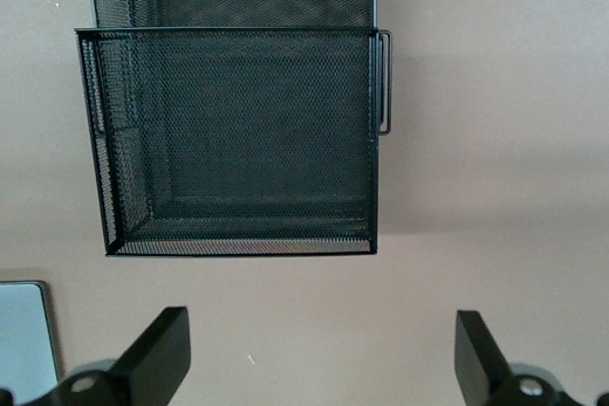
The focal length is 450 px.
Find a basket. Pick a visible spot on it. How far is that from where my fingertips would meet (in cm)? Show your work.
Where the fingertips would meet: pixel (326, 321), depth ≈ 16.4 cm
Basket: pixel (266, 139), depth ≈ 53.0 cm
Ahead = object depth − fingertip depth = 53.0 − 16.4 = 36.6 cm
Right of the fingertips ≈ -9.4 cm
Down from the fingertips ≈ -7.9 cm
Total distance = √(ahead² + right² + down²) = √(36.6² + (-9.4)² + (-7.9)²) = 38.6 cm
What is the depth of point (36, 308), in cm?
57.6
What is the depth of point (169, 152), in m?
0.53
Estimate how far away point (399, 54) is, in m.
0.52
